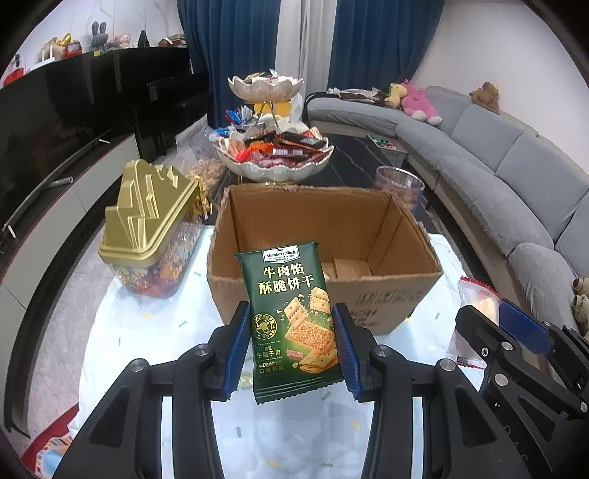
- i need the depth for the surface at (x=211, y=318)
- The surface at (x=211, y=318) sits about 0.308 m away.
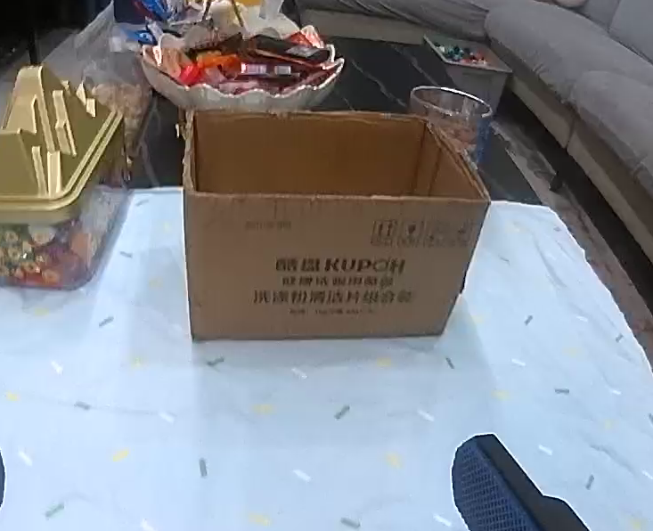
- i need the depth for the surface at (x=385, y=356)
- The surface at (x=385, y=356) sits about 0.479 m away.
